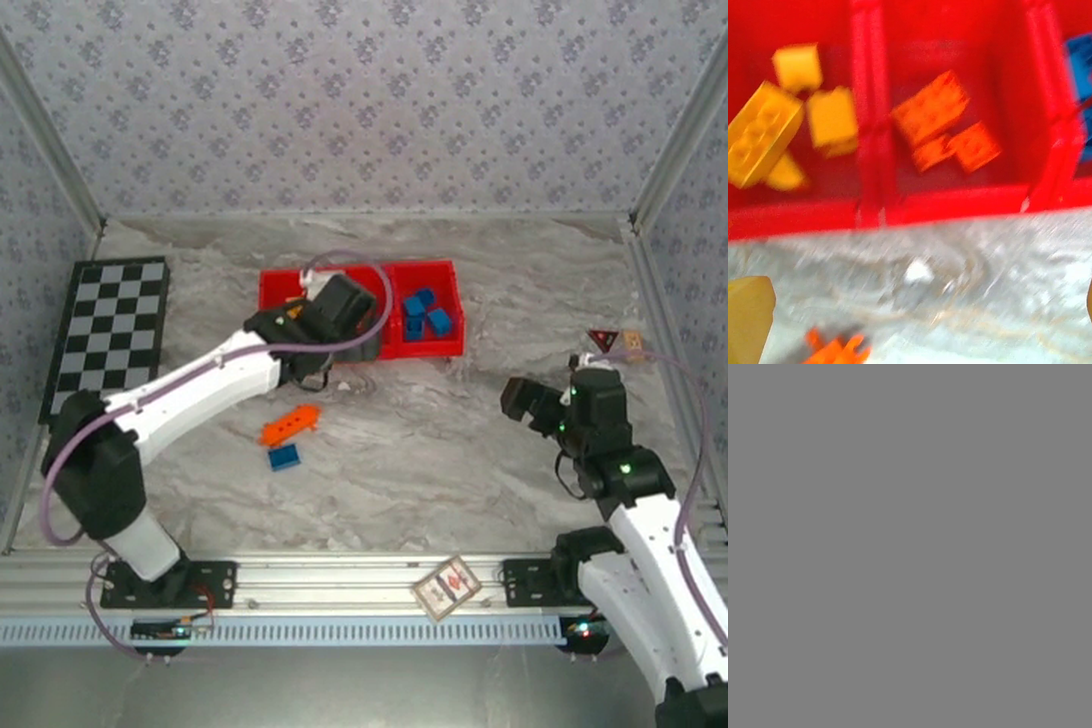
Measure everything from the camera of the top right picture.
For alignment with the big yellow-orange plastic brick at 754,136, the direction of travel is left.
The tray at 786,218 lies to the gripper's left.
Measured along the approach axis, the fingertips are short of the tray at 786,218 by one hundred six millimetres.
Moving straight along its axis, the tool tip reaches the level of the big yellow-orange plastic brick at 754,136 after one hundred twenty-nine millimetres.
